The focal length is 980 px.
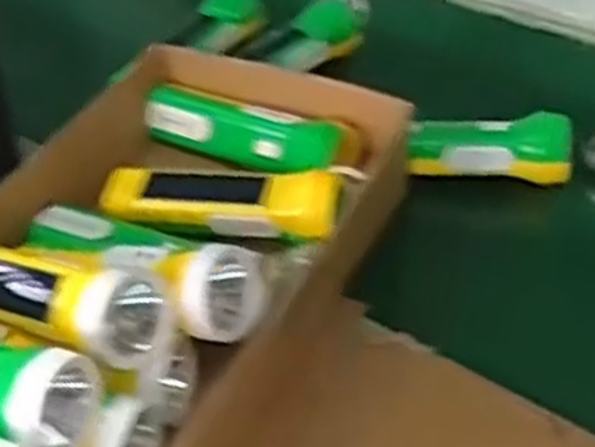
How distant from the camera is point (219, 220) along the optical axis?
65.7cm

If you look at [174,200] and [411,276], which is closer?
[174,200]

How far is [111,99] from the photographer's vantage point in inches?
28.95

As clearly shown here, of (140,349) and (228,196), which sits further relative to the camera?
(228,196)

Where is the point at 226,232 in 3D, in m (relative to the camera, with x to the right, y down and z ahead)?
(-0.048, 0.006, 0.654)

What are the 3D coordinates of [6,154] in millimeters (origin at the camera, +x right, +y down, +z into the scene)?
(-207, -49, 684)

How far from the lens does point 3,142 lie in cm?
68.0

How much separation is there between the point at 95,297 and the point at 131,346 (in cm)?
3.4

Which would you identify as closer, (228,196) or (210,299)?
(210,299)

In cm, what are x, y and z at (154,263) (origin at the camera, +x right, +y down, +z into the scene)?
(-8.1, 2.2, 54.8)

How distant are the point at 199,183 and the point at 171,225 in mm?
37

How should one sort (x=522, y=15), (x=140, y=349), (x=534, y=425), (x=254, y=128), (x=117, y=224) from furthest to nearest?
(x=522, y=15)
(x=254, y=128)
(x=117, y=224)
(x=534, y=425)
(x=140, y=349)

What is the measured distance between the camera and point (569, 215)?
2.444 ft

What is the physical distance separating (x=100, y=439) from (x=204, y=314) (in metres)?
0.087

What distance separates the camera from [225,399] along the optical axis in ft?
1.674

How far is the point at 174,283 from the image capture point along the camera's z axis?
1.730 ft

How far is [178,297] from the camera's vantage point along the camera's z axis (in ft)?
1.712

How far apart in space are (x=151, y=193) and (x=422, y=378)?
0.747 feet

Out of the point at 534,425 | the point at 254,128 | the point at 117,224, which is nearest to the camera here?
the point at 534,425

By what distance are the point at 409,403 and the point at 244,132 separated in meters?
0.247

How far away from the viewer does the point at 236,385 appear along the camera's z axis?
20.19 inches

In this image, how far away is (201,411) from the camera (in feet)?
1.654

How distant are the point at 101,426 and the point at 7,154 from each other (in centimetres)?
27.3
